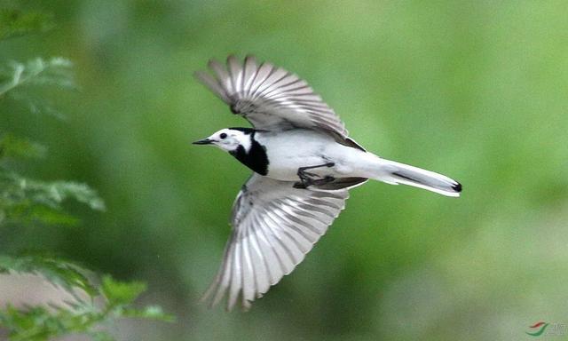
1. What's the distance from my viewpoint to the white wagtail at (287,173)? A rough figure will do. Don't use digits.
one thousand ten millimetres
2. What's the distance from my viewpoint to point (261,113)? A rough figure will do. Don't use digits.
one thousand twenty-four millimetres
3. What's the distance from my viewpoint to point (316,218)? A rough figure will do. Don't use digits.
one thousand one hundred thirty-one millimetres
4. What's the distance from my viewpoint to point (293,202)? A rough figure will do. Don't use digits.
one thousand one hundred fifty-three millimetres
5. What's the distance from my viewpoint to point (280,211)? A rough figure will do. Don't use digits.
one thousand one hundred fifty-six millimetres
